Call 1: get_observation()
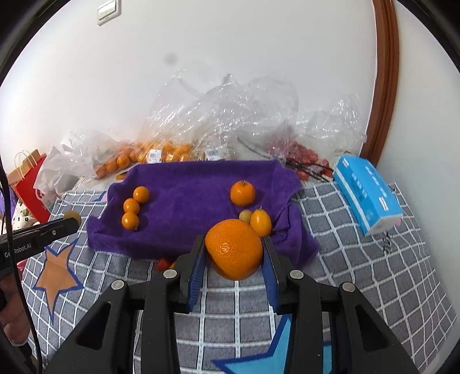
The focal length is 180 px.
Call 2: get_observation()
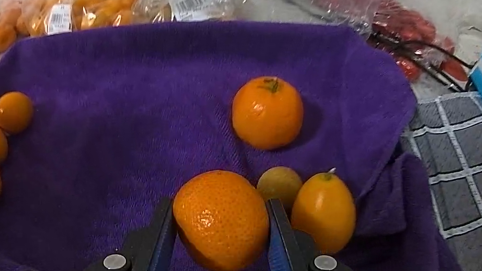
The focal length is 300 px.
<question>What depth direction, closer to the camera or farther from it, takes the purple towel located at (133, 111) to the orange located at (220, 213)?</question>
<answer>closer</answer>
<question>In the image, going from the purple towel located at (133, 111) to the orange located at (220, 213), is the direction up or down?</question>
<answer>down</answer>
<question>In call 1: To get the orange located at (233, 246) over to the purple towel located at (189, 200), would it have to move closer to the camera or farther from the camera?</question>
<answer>farther</answer>
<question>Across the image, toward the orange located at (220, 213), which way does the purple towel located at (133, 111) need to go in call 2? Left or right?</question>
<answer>right</answer>
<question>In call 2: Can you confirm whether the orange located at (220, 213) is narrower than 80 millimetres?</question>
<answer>yes</answer>
